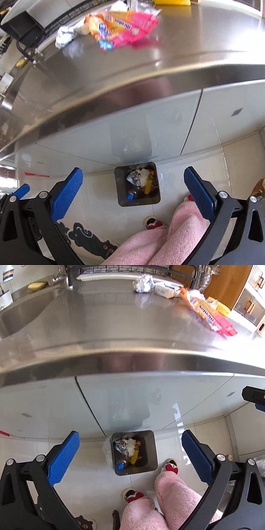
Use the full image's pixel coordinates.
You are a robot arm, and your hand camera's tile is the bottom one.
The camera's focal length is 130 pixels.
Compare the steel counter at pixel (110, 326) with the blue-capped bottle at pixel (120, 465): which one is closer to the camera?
The steel counter.

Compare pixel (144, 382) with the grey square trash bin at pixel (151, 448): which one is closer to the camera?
Pixel (144, 382).

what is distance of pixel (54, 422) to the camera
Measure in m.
Approx. 0.384 meters.

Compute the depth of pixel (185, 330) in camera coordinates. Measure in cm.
Approx. 16.3 centimeters.

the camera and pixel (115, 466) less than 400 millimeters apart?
No.

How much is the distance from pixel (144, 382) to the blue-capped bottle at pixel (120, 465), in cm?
Approx. 48.7 centimeters.

